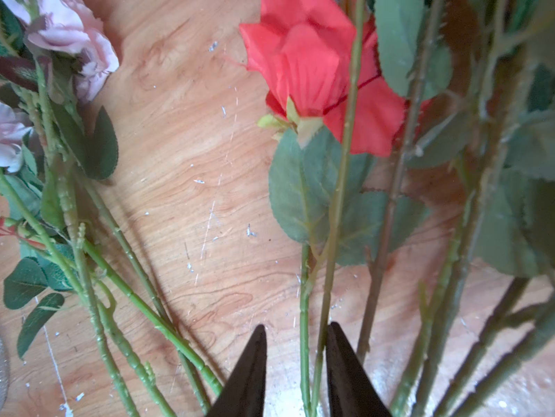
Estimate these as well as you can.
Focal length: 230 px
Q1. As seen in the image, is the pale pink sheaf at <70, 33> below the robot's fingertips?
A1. No

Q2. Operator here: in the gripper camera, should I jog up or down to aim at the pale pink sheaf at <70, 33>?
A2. Up

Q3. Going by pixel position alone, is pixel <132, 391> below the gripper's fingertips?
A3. Yes

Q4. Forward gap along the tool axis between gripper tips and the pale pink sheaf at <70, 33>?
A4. ~12.5 centimeters

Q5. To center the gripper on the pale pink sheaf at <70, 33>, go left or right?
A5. Left

